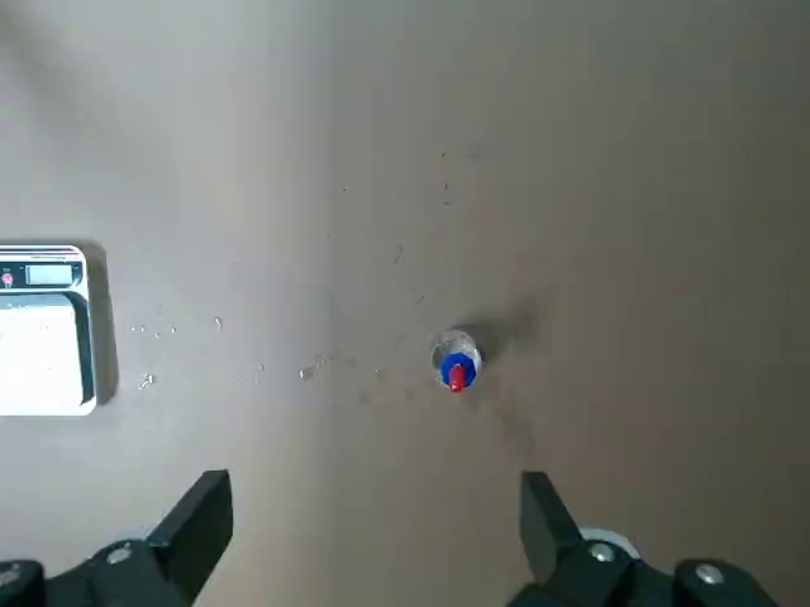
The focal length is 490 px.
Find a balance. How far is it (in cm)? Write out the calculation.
Position in the image: (46, 331)
Opposite edges: (48, 245), (48, 415)
Apparent size = 415 − 245 = 170 px
True size ≈ 20.3 cm
Distance from the camera = focal length × true size / apparent size = 490 × 20.3 / 170 = 58.5 cm
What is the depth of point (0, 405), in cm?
58.4
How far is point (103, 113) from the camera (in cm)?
56.8
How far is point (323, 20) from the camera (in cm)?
54.8
